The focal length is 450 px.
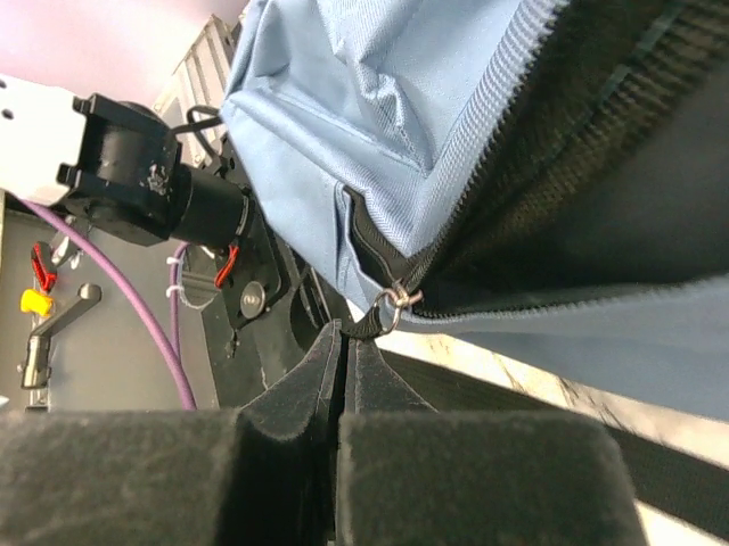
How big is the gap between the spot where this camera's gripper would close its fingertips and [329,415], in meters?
0.072

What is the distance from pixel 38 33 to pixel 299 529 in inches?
24.59

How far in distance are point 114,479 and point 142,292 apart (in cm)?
52.5

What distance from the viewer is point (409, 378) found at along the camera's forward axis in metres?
0.264

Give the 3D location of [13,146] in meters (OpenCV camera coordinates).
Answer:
(-0.202, -0.074, 0.251)

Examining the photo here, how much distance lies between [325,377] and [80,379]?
609 millimetres

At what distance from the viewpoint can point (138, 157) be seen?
0.974ft

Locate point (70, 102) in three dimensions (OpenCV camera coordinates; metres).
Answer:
(-0.184, -0.107, 0.272)

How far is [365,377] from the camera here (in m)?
0.097

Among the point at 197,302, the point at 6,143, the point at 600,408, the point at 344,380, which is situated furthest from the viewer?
the point at 197,302

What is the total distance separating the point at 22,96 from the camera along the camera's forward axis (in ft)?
0.833

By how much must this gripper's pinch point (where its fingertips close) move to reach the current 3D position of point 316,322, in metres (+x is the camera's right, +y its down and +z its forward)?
(-0.032, 0.014, 0.177)

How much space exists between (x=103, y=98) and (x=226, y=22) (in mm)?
319

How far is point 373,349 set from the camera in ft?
0.383

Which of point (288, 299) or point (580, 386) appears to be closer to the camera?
point (580, 386)

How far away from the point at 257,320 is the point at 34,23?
0.422 meters

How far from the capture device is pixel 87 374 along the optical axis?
0.562 m

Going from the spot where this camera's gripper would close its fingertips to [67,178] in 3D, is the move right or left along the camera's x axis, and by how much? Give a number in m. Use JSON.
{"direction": "left", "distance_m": 0.178}

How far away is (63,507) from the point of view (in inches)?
1.17

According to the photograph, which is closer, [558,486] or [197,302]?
[558,486]

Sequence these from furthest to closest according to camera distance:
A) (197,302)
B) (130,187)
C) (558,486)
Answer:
(197,302), (130,187), (558,486)

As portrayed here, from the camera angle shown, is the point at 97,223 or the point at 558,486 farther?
the point at 97,223

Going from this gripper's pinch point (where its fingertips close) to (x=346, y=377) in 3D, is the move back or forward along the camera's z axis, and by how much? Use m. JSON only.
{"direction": "back", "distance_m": 0.051}

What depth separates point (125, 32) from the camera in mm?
512

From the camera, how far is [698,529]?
17.0cm

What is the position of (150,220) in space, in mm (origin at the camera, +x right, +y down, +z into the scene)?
(-158, -41, 322)

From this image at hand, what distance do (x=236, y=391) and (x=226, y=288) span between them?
3.55 inches
